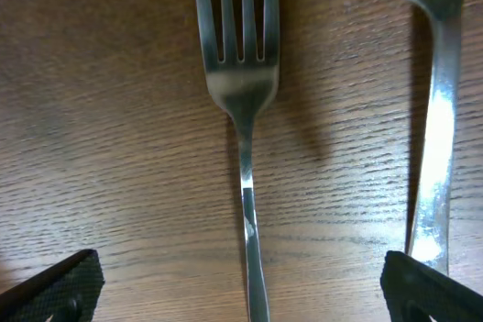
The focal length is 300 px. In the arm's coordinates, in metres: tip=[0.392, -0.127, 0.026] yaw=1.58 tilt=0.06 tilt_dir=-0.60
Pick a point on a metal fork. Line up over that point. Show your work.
Metal fork: at (242, 79)
Going straight down, the gripper lands at: (241, 200)
Offset right in the picture ≈ -0.001 m
Offset up in the picture ≈ 0.051 m
Picture right, in the arm's axes = (cos(yaw), sin(yaw)) = (cos(1.58), sin(1.58)) = (-0.009, 1.000)
Picture up, in the arm's axes = (-sin(yaw), cos(yaw)) = (-1.000, -0.009)
Move = offset right × picture right + offset up × picture up = -0.001 × (-0.009, 1.000) + 0.051 × (-1.000, -0.009) = (-0.051, -0.001) m
New position = tip + move = (0.392, -0.127) + (-0.051, -0.001) = (0.341, -0.128) m
Length of the move = √((-0.051)² + (-0.001)²) = 0.051 m
Lined up to begin with (within 0.02 m)? 0.051 ≥ 0.02, so no
